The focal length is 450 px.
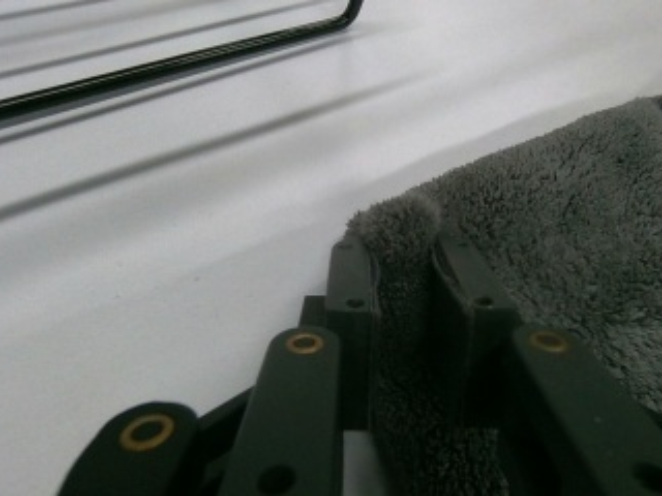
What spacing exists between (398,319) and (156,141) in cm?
8.0

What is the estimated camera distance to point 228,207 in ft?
0.390

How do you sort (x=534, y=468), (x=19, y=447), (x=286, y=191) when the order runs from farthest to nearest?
(x=286, y=191), (x=19, y=447), (x=534, y=468)

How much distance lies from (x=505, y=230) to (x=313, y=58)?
0.084 m

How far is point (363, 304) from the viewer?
0.076m

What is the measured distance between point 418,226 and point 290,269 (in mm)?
38

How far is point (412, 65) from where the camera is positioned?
15.2cm

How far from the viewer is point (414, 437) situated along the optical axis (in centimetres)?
8.5

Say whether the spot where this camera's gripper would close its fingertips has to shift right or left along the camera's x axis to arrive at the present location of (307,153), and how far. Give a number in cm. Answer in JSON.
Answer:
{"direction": "left", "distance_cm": 2.2}

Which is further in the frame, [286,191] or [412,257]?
[286,191]

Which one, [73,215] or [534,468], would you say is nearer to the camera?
[534,468]

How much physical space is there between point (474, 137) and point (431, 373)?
3.46 inches

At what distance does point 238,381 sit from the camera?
0.103 metres

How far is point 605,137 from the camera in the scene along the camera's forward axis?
0.121 metres

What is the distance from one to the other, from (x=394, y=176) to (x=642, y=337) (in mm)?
76

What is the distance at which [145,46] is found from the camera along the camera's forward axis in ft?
0.437

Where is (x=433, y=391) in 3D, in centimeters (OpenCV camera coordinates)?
(2.0, 2.8, 8.8)

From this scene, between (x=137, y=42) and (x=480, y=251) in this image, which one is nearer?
(x=480, y=251)

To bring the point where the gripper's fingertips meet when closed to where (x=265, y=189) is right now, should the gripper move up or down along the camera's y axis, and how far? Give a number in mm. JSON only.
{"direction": "up", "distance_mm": 24}

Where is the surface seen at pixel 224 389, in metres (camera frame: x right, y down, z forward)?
(-0.024, 0.032, 0.102)

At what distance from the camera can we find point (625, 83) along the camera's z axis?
17.3 centimetres

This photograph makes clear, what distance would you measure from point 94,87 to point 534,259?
0.124 metres

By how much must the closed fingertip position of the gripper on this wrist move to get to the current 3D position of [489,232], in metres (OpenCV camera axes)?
(0.021, -0.011, -0.011)

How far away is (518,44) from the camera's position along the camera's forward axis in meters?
0.169

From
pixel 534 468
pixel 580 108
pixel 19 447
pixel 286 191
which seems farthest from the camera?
pixel 580 108

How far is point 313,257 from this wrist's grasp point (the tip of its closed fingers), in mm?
21

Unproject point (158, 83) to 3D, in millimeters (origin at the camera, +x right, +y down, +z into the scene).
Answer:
(-49, -47, 129)
